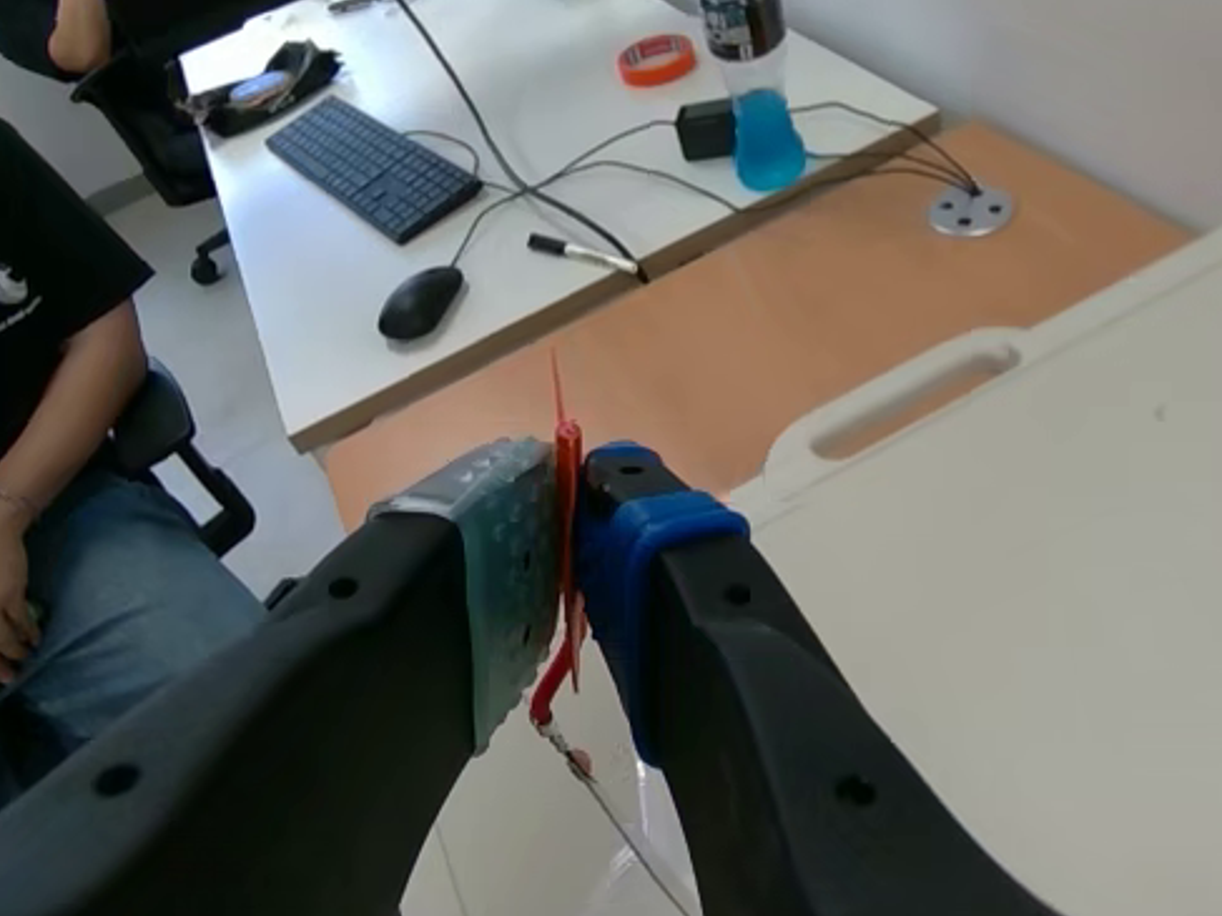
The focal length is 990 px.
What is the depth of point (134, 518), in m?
1.063
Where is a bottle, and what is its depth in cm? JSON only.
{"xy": [741, 3], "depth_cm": 81.3}
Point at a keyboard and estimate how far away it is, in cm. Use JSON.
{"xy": [395, 184], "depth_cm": 110.5}
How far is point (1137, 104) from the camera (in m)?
0.766
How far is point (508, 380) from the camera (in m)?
0.857
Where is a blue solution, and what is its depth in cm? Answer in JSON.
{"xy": [769, 159], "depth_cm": 93.4}
